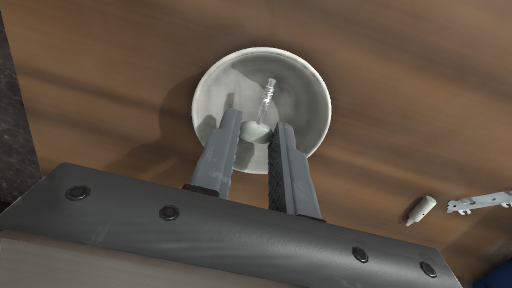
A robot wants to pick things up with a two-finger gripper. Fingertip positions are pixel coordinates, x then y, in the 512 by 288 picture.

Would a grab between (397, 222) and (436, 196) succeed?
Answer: No

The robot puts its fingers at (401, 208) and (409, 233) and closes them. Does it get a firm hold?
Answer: No

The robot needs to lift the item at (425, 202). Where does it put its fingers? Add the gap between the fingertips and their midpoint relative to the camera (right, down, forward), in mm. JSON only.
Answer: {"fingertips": [[401, 206], [430, 214]], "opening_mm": 30, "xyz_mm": [149, 62, 223]}

